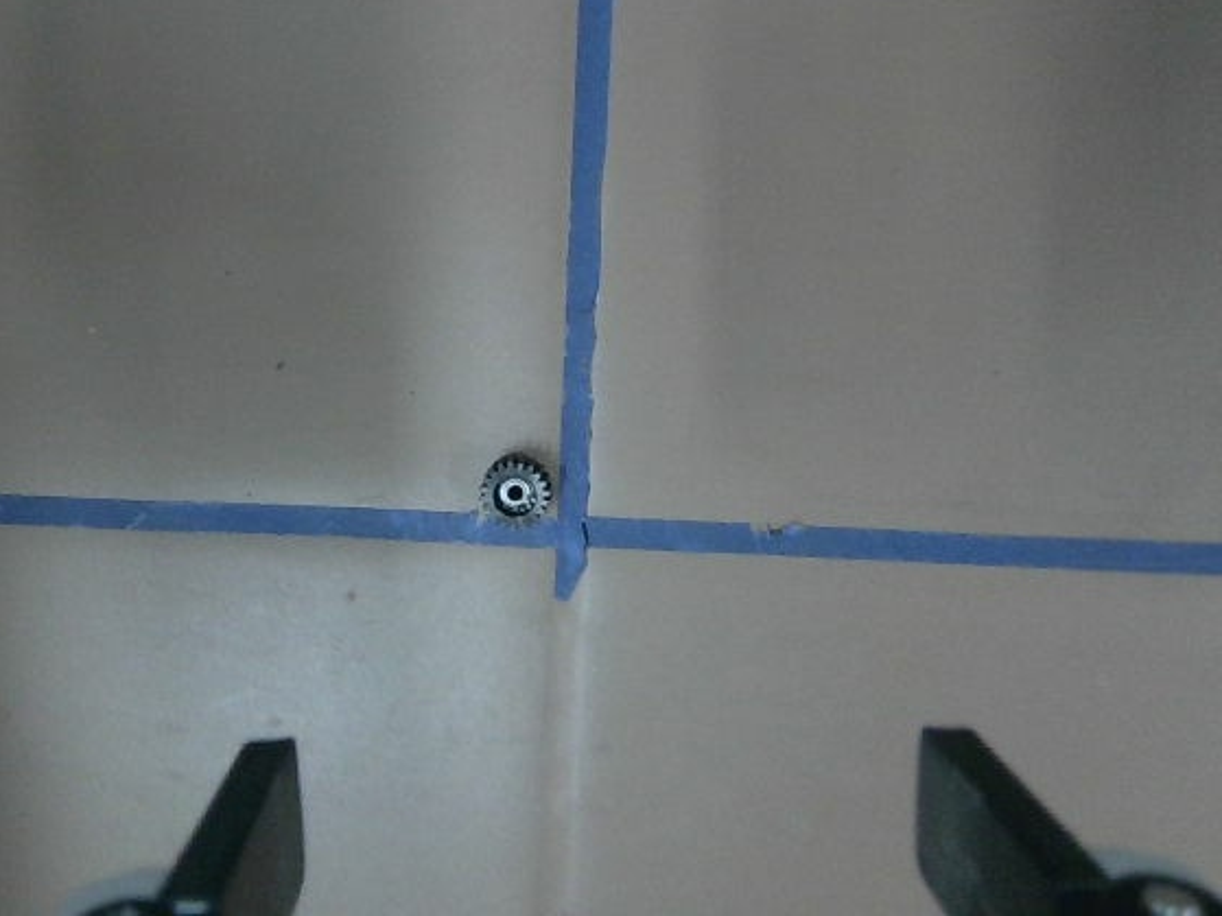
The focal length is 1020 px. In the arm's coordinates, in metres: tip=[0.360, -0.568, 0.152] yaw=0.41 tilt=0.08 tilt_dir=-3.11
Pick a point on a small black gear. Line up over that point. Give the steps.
Small black gear: at (514, 495)
Going straight down, the gripper lands at: (606, 535)
Gap right in the image ≈ -0.029 m
Gap up in the image ≈ 0.014 m
Image right, in the arm's axes = (cos(yaw), sin(yaw)) = (cos(0.41), sin(0.41)) = (0.917, 0.399)
Image up, in the arm's axes = (-sin(yaw), cos(yaw)) = (-0.399, 0.917)
Move = gap right · image right + gap up · image up = -0.029 · (0.917, 0.399) + 0.014 · (-0.399, 0.917) = (-0.032, 0.001) m
Goal = tip + move = (0.360, -0.568) + (-0.032, 0.001) = (0.328, -0.567) m
Distance to move = √((-0.032)² + 0.001²) = 0.032 m
Lined up before moving (within 0.02 m)? 0.032 ≥ 0.02, so no
